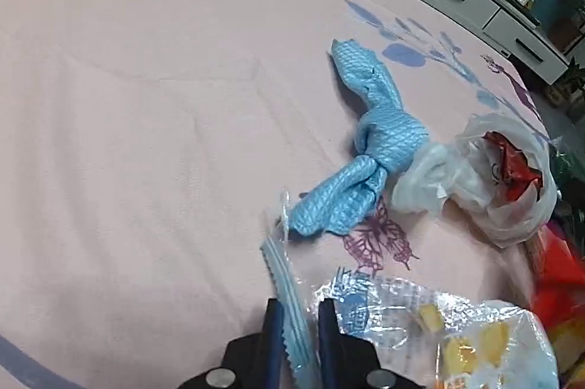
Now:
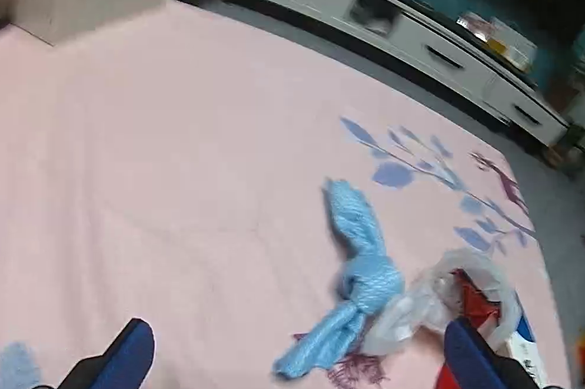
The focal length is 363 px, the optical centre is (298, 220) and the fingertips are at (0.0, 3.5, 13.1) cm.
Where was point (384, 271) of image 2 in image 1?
[406, 122]
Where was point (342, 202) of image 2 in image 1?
[351, 60]
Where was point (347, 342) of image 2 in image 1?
[365, 203]
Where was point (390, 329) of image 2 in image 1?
[424, 178]
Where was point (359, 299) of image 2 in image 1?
[379, 151]
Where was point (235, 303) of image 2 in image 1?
[228, 152]
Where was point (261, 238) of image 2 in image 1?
[258, 89]
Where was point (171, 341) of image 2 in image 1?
[145, 193]
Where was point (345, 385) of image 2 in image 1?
[366, 258]
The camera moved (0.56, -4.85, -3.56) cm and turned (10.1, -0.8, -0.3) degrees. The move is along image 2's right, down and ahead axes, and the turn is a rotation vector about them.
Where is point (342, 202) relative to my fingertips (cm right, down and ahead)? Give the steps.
In image 1: (351, 60)
Lens distortion: too large to triangulate
Depth ≈ 25.4 cm
Right of the camera = (x - centre x) · depth / focal length = (342 - 298) · 25.4 / 363 = 3.1 cm
Down from the camera = (y - centre y) · depth / focal length = (202 - 220) · 25.4 / 363 = -1.3 cm
Offset = (right, down, depth) - fingertips = (3.1, -1.3, 25.4) - (0.0, 3.5, 13.1) = (3.1, -4.8, 12.3) cm
Between the fingers? no
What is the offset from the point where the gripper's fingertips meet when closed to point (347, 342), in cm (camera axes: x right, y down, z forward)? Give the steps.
In image 1: (365, 203)
Lens distortion: too large to triangulate
Depth ≈ 19.5 cm
Right of the camera ≈ 2.7 cm
Down from the camera ≈ 6.9 cm
Offset = (right, down, depth) - fingertips = (2.7, 6.9, 19.5) - (0.0, 3.5, 13.1) = (2.7, 3.4, 6.4) cm
Between the fingers? no
